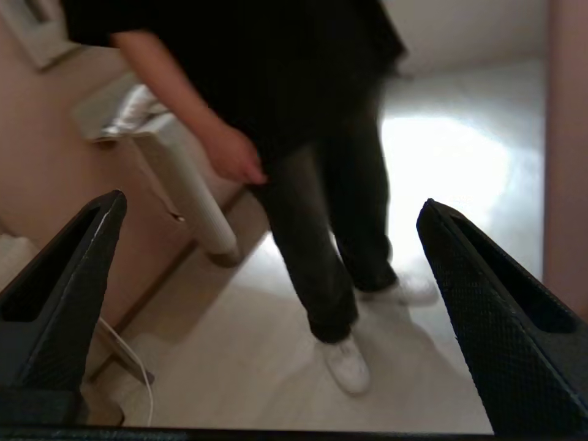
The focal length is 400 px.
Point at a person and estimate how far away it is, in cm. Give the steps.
Location: (299, 123)
Edges: (231, 181), (404, 47)
Apparent size = √((404 − 231)² + (181 − 47)²) = 219 px
Physical size ≈ 46.3 cm
Distance from the camera = focal length × physical size / apparent size = 400 × 46.3 / 219 = 84.6 cm
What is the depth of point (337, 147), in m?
0.955
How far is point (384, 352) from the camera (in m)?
1.207
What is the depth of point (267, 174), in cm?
85.4
